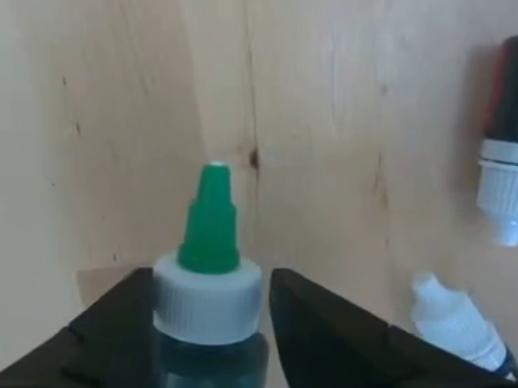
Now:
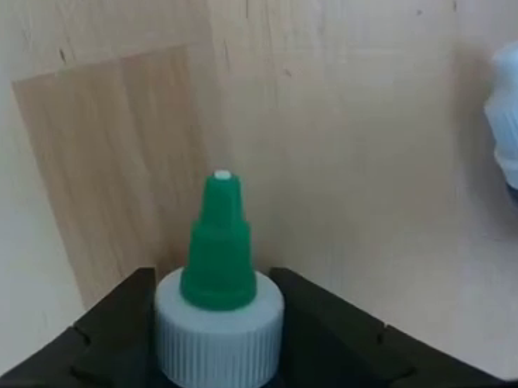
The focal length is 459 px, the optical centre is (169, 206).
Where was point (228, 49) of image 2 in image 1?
hidden
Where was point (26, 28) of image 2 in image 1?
[89, 238]
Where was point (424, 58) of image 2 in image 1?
[368, 273]
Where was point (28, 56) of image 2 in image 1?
[89, 256]
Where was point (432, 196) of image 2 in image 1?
hidden
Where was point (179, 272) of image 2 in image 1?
moved
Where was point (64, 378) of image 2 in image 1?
on the gripper
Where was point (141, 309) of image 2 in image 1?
on the gripper
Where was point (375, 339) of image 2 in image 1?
on the gripper
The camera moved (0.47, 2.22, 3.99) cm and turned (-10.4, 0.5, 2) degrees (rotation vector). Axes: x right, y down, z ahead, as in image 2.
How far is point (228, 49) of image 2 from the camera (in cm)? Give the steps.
Same point in image 1: hidden, so can't triangulate
Depth by eye ~ 9.1 cm
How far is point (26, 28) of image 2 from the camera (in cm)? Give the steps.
Same point in image 1: (89, 238)
Lens distortion: small
Without the rotation = (89, 238) rotated by (10.4, -0.5, -2) degrees = (84, 157)
Disparity in y = 157 - 28 = 129 px
Pixels from centre = 157 - 206 = -49 px
Depth = (focal length * move down - pixels from centre * move ahead) / disparity = (459 * 2.22 - (-49) * 3.99) / 129 = (1018.98 - (-195.51)) / 129 = 1214.49 / 129 = 9.4 cm
